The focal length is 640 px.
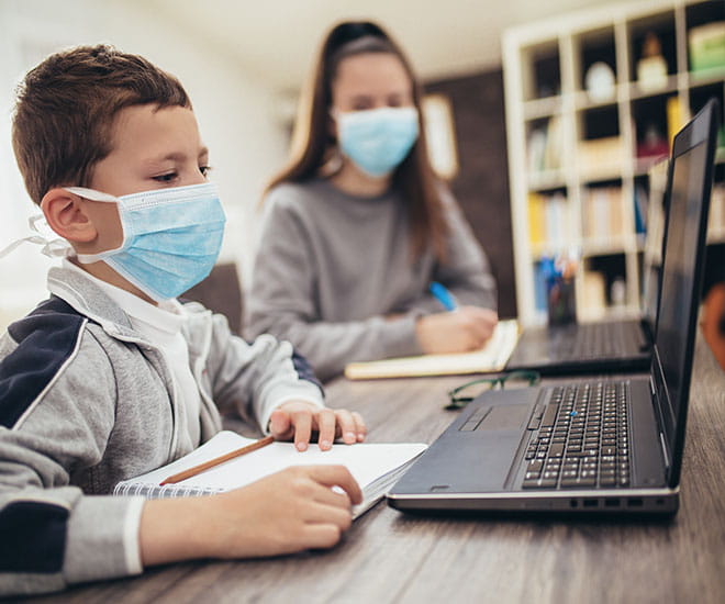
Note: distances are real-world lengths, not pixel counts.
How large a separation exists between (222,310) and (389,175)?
0.61m

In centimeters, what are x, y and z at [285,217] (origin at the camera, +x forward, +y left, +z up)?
(165, 20, 22)

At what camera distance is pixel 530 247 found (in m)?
3.57

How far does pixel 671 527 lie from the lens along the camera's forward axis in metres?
0.51

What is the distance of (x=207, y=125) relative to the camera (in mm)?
4102

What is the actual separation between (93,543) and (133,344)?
0.90ft

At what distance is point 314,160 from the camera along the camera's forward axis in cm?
176

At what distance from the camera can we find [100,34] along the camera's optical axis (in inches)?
131

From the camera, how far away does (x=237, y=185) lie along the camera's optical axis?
463 cm

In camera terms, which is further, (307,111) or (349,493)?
(307,111)

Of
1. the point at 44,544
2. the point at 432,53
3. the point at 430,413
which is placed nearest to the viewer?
the point at 44,544

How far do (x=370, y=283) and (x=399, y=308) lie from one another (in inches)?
4.1

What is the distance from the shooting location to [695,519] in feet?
1.70

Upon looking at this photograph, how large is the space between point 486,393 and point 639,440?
355 mm

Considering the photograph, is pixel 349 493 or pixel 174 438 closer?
pixel 349 493

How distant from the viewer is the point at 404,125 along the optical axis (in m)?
1.65

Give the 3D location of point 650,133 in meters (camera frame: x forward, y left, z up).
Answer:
(3.31, -1.50, 0.88)

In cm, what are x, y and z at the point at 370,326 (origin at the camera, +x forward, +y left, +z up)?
(144, -2, -6)

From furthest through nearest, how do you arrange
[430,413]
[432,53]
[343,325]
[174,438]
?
1. [432,53]
2. [343,325]
3. [430,413]
4. [174,438]

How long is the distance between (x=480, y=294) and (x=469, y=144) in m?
3.85

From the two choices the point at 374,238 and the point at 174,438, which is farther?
the point at 374,238

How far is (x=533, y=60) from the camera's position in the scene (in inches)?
144

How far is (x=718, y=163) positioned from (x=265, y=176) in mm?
3216
